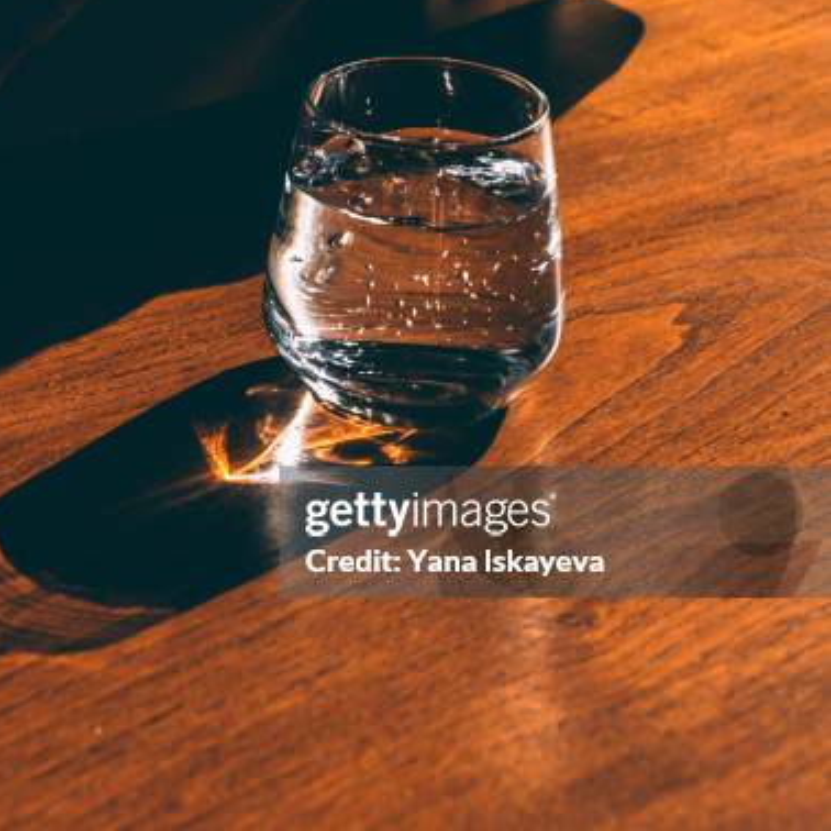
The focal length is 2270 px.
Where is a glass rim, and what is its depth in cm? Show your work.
Location: (436, 64)
Edges: (308, 89), (548, 106)
Apparent size = sqrt((548 - 308)^2 + (106 - 89)^2) = 241 px
Real size ≈ 7.0 cm
Depth = focal length * real size / apparent size = 2270 * 7.0 / 241 = 65.9 cm
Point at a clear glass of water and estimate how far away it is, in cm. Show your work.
Location: (416, 242)
Edges: (403, 423), (429, 58)
Apparent size = sqrt((429 - 403)^2 + (423 - 58)^2) = 366 px
Real size ≈ 10.7 cm
Depth = focal length * real size / apparent size = 2270 * 10.7 / 366 = 66.4 cm
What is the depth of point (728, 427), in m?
0.694
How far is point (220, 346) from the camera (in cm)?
73.5
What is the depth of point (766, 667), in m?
0.613
